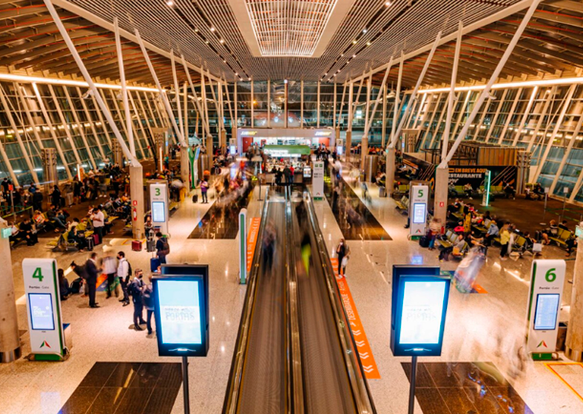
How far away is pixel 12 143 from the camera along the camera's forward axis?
1141 inches

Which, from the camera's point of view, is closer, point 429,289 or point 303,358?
point 429,289

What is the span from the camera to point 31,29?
2242cm

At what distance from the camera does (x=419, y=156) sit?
40.0m

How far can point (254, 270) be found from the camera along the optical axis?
46.9 feet

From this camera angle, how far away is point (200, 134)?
63219mm

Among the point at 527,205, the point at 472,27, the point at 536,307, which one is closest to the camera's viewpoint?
the point at 536,307

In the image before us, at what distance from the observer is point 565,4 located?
17812mm

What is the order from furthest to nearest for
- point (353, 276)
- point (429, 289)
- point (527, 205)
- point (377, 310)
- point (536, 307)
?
1. point (527, 205)
2. point (353, 276)
3. point (377, 310)
4. point (536, 307)
5. point (429, 289)

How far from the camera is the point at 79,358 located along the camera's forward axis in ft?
31.8

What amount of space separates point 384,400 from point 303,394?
4.50ft

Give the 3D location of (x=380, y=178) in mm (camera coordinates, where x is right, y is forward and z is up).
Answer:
(6035, 33875, 1928)

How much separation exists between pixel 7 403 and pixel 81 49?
79.3 ft

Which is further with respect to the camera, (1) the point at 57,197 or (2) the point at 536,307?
(1) the point at 57,197

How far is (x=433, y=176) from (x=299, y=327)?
61.2 ft

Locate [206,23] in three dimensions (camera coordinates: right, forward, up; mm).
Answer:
(-4015, 23516, 8639)

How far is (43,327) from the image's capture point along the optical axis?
9.46 m

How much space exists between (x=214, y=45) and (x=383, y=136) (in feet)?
105

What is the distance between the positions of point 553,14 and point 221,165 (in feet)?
96.3

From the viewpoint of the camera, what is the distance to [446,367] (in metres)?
9.52

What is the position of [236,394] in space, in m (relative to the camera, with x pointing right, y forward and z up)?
(-0.88, 7.98, -2.99)

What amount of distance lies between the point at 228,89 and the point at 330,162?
19.8 meters

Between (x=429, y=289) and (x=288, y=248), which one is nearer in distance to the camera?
(x=429, y=289)
